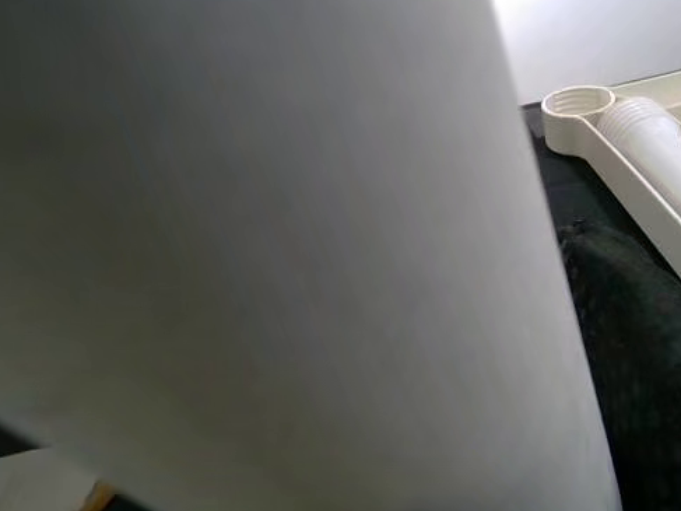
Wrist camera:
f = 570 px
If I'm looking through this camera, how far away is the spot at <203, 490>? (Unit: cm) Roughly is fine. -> Somewhere near 6 centimeters.
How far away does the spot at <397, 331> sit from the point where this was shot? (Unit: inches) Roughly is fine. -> 2 inches, roughly.
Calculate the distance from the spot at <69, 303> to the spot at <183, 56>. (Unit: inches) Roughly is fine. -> I get 1 inch.
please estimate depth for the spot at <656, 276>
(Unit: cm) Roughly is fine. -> Roughly 7 centimeters from the viewpoint.
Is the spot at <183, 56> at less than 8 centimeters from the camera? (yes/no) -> yes
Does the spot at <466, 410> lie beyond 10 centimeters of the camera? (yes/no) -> no
